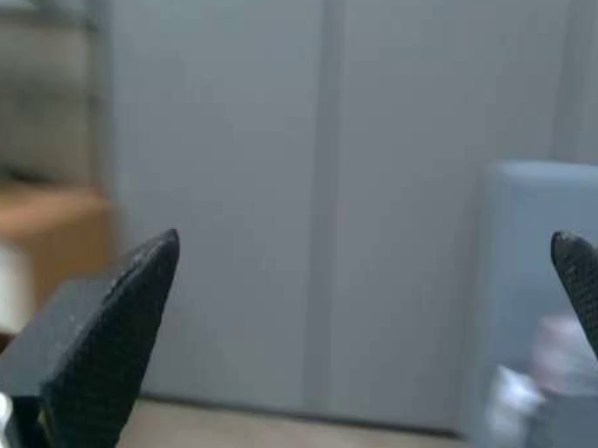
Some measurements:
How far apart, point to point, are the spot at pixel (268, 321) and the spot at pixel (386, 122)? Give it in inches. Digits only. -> 20.3
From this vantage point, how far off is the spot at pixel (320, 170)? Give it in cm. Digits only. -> 108.5
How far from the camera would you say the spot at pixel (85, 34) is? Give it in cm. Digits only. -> 107.0
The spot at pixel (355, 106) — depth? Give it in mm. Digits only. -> 1041
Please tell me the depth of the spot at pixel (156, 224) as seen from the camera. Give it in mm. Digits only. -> 1166
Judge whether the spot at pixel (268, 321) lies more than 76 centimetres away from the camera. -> Yes.
